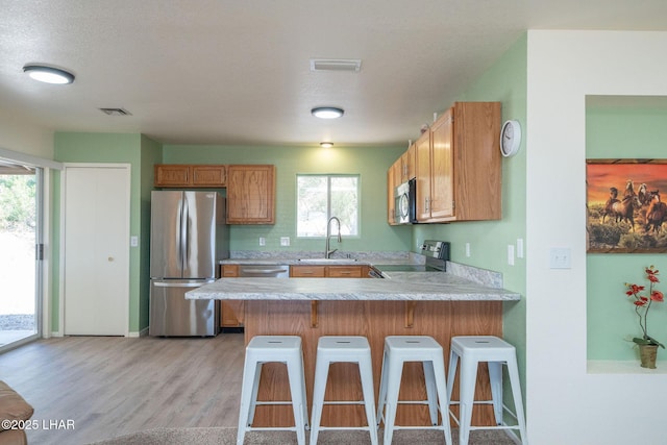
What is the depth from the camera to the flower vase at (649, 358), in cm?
226.4
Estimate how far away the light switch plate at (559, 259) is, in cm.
220.5
